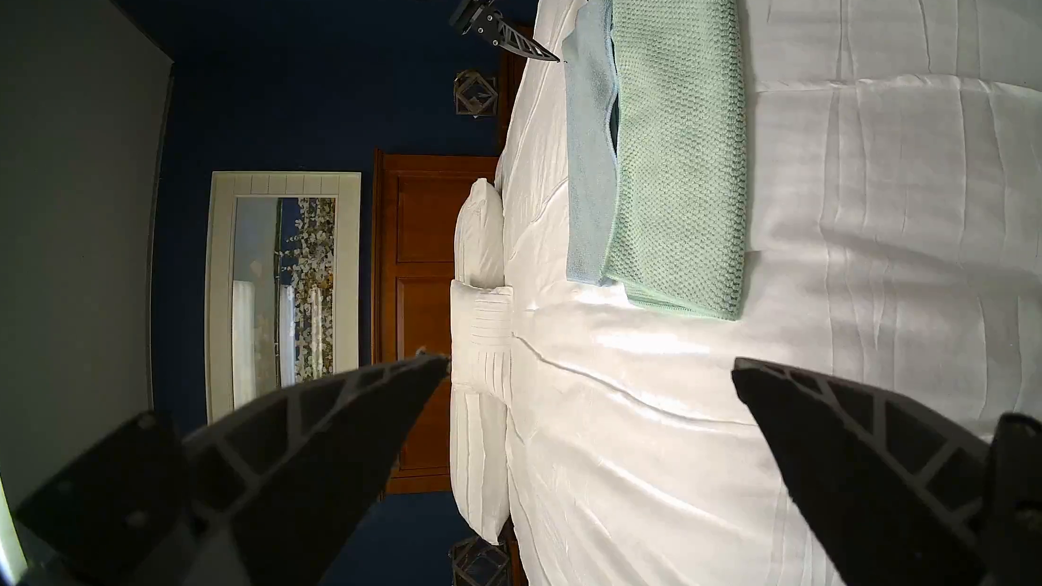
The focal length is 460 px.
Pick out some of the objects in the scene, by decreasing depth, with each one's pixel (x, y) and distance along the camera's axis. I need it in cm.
1. framed landscape picture: [281, 306], 185.1 cm
2. white pillow: [479, 258], 125.5 cm
3. white pillow: [481, 325], 125.1 cm

